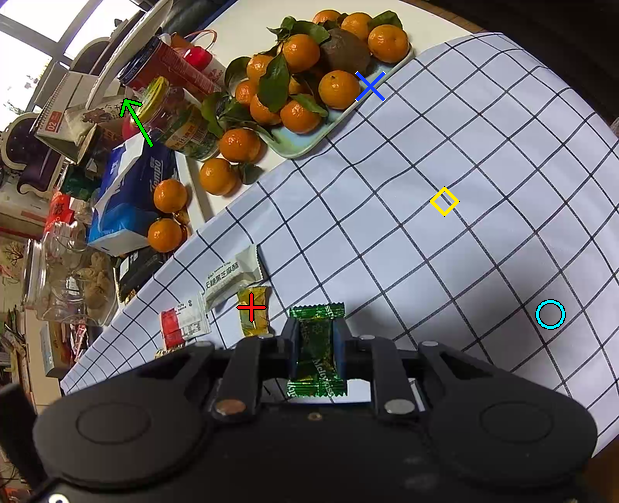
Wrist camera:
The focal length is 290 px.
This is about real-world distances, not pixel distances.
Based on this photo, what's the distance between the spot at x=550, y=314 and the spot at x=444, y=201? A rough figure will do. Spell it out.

Twelve centimetres

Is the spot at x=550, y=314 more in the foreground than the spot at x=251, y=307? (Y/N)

Y

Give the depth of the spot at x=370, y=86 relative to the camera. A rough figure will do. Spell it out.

Twenty-five centimetres

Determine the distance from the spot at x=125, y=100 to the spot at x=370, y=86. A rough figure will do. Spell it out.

Fifty-one centimetres

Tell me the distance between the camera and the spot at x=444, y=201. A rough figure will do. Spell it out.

Twenty centimetres

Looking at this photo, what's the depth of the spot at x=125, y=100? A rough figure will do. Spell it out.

Forty-four centimetres

